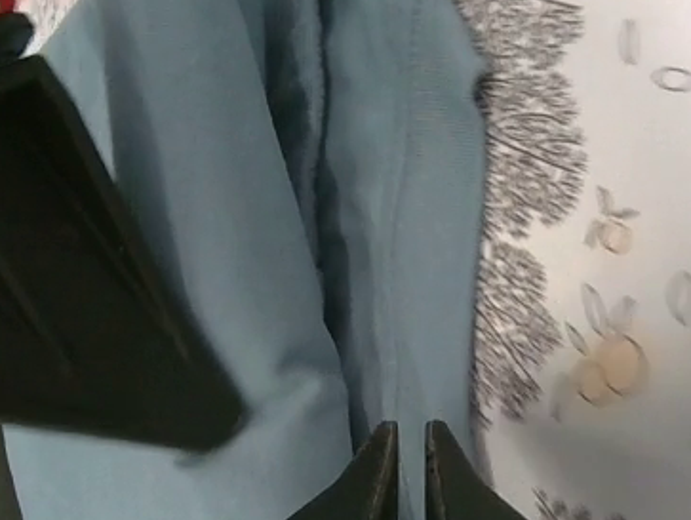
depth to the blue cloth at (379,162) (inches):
8
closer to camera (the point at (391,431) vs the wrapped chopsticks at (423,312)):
not in the image
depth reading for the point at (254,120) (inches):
7
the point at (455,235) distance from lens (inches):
7
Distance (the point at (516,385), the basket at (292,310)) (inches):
basket not visible
